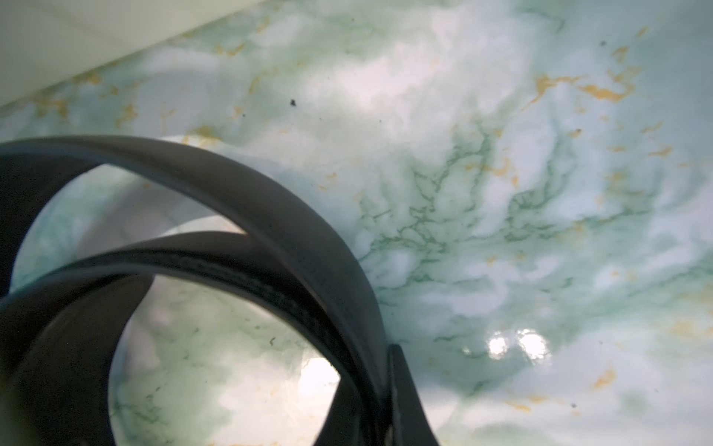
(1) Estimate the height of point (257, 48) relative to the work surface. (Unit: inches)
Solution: approximately 0.0 inches
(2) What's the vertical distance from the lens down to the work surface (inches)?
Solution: approximately 3.7 inches
